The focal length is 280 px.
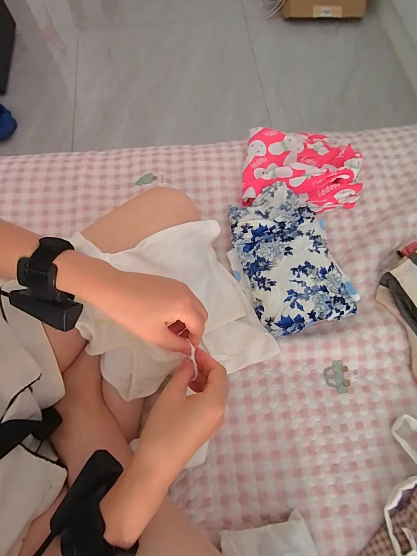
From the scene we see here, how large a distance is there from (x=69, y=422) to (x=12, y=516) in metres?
0.097

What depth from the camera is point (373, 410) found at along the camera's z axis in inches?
16.61

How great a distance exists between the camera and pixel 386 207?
20.68 inches

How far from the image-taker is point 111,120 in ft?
4.028

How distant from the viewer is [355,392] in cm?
42.8

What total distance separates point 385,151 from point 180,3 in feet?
4.893

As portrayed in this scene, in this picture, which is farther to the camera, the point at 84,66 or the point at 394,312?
the point at 84,66

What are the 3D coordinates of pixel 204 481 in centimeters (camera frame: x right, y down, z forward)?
(-0.5, 28.1, 39.2)

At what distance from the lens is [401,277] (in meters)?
0.428

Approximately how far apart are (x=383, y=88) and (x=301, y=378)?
160.9cm

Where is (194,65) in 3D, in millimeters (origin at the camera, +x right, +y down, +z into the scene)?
(-63, -966, 1291)

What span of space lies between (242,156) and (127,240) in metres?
0.319

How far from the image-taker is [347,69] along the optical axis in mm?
1440

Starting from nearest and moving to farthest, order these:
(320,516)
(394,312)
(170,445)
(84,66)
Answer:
1. (170,445)
2. (320,516)
3. (394,312)
4. (84,66)

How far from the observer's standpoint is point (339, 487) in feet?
1.257

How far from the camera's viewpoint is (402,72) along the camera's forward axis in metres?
1.400

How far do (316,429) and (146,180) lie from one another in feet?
1.638

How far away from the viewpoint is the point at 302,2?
139.4 cm

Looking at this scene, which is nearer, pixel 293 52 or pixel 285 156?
pixel 285 156

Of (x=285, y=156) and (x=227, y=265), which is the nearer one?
(x=227, y=265)

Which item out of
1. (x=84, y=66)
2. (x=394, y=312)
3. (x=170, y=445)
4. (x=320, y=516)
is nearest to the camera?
(x=170, y=445)

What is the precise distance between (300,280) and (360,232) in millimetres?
203

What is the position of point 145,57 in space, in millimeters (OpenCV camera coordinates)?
(-283, -992, 1277)
